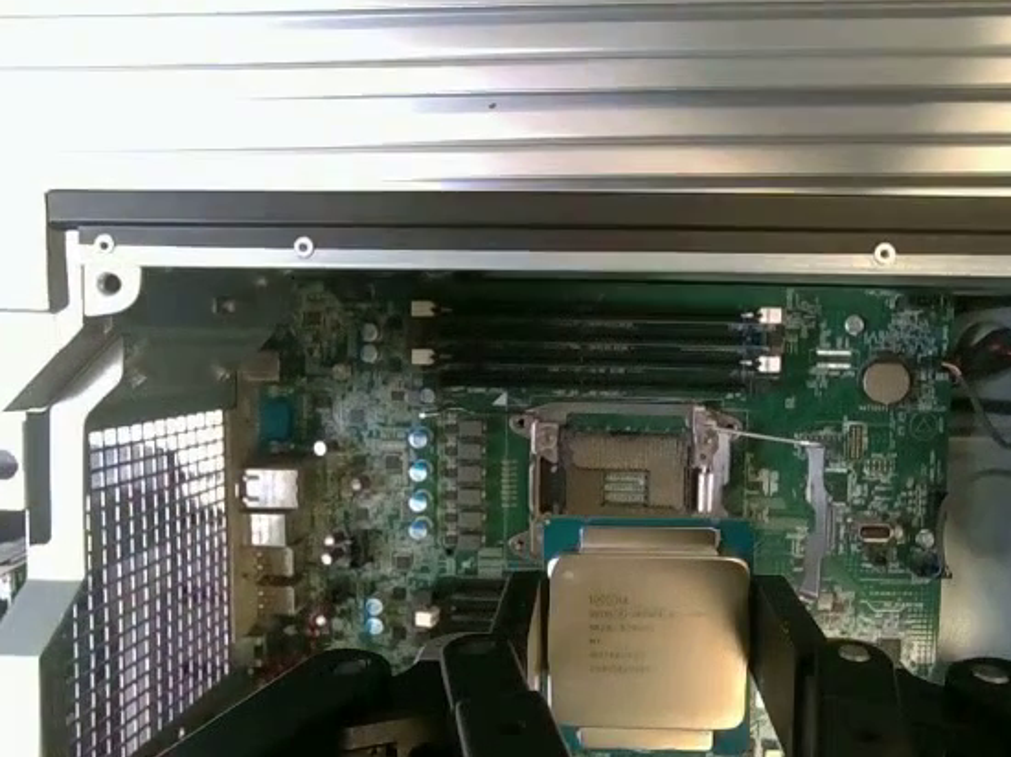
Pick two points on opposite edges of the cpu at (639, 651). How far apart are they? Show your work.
Physical size ≈ 4.1 cm
Edges: (638, 748), (641, 527)
Size in pixels = √((641 − 638)² + (748 − 527)²) = 221 px
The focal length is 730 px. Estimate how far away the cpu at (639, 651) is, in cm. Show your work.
Depth = focal length × physical size / size in pixels = 730 × 4.1 / 221 = 13.5 cm
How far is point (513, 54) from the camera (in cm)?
17.2
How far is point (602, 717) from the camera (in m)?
0.133
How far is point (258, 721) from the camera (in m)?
0.086
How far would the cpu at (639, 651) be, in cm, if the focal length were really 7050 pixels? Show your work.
Depth = focal length × physical size / size in pixels = 7050 × 4.1 / 221 = 130.8 cm
